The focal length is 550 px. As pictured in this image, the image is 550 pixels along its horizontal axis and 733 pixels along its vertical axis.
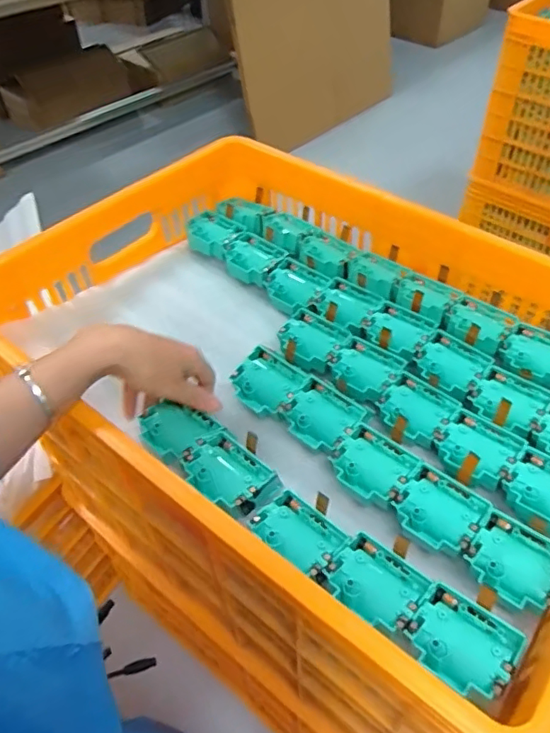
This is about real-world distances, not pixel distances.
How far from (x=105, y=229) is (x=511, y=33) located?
1.034 m

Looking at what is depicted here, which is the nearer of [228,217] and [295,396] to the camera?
[295,396]

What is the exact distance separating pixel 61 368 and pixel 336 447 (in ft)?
0.859

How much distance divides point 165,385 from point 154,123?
2.434 m

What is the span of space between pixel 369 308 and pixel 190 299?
229 millimetres

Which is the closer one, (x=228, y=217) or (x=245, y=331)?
(x=245, y=331)

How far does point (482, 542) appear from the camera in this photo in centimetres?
46.5

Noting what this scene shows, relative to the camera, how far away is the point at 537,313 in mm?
643

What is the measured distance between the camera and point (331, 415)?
1.866 feet

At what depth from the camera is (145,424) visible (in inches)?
22.02

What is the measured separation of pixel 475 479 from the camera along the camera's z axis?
1.685 feet

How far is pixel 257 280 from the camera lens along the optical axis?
72.1cm

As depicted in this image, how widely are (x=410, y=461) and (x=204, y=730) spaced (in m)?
0.875

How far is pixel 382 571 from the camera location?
45.0 centimetres

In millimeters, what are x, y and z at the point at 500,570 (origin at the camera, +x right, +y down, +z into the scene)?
(185, 167, 448)

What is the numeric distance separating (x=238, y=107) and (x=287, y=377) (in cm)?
246.4

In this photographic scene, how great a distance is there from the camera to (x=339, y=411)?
22.43 inches

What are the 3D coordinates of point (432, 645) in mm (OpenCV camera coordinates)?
(116, 203, 403)

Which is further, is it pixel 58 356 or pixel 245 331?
pixel 245 331

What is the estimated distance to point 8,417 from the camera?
0.450 meters

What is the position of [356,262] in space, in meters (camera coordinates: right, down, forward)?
(0.108, -0.139, 0.723)

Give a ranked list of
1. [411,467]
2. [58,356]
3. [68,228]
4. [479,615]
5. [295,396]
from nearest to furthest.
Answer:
[479,615] → [58,356] → [411,467] → [295,396] → [68,228]

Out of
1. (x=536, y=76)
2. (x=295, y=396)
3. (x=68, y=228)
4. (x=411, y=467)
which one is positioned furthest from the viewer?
(x=536, y=76)
